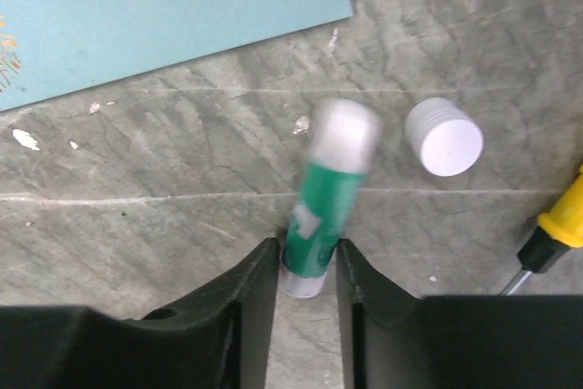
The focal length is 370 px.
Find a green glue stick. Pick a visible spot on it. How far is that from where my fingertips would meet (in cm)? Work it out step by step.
Where the fingertips would meet: pixel (307, 247), depth ~ 14.9 cm
Green glue stick: pixel (345, 126), depth ~ 12.2 cm
Forward = object depth - fingertip depth = 12.2 - 14.9 = -2.7 cm
Right of the fingertips ~ 1.4 cm
Down from the fingertips ~ -4.3 cm
Straight-line distance = sqrt(forward**2 + right**2 + down**2) = sqrt((-2.7)**2 + 1.4**2 + (-4.3)**2) = 5.3 cm
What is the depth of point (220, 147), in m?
0.13
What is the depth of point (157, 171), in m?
0.14
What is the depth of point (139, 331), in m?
0.04
